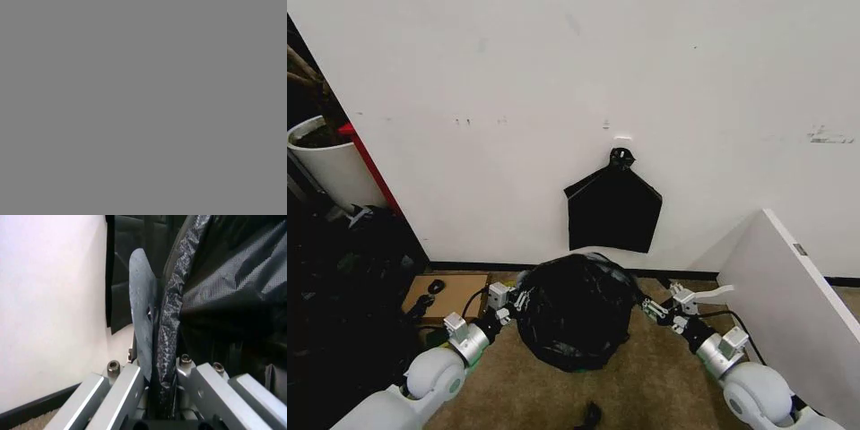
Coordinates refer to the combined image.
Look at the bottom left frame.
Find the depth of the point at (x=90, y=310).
16.2 in
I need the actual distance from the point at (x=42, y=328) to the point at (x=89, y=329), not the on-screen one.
4.7 in
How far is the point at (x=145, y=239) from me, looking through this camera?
15.0 in
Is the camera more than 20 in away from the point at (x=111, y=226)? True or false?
False
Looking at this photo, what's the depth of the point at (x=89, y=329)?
17.1 in
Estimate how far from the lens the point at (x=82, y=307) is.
15.4 in
